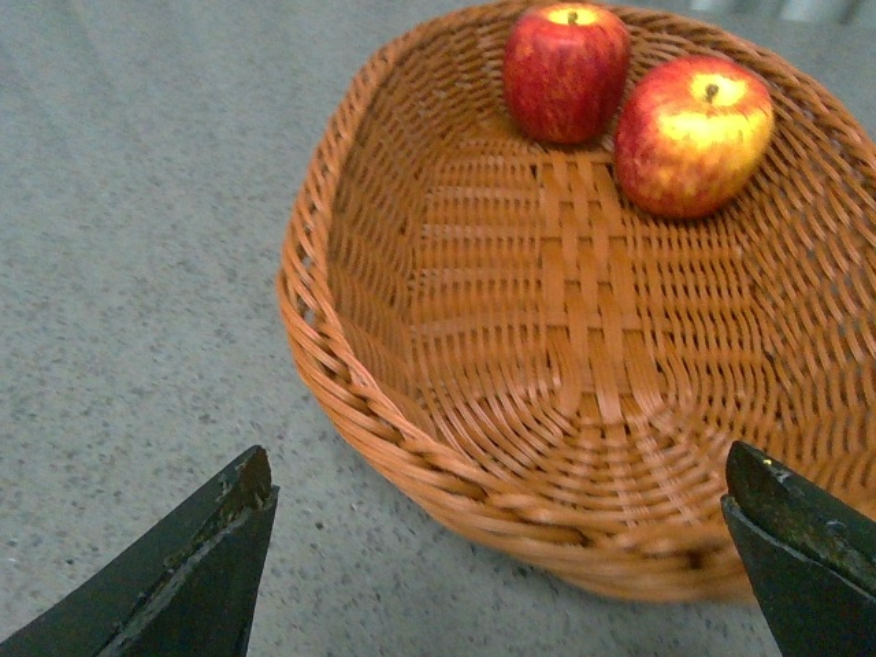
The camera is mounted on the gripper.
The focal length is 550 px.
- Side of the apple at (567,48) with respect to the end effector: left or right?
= right
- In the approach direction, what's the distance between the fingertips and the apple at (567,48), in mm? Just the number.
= 237
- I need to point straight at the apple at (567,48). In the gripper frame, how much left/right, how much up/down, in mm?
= 58 to the right, then 58 up
